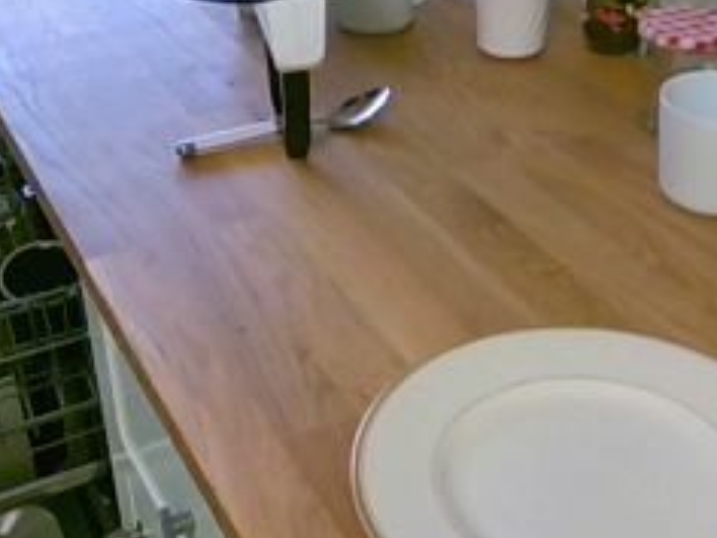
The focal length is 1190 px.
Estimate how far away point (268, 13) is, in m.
0.858
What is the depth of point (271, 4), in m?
0.856
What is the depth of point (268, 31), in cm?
86.4
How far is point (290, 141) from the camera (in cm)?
96.5
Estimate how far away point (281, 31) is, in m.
0.865
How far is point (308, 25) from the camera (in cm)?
86.6
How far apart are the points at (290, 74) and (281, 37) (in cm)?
5.8
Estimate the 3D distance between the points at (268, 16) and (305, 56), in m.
0.040
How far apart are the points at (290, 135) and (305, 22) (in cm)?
12.1
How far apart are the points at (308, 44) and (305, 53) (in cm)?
0.7
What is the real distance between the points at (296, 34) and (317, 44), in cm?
1.7
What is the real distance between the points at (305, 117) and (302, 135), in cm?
1.8
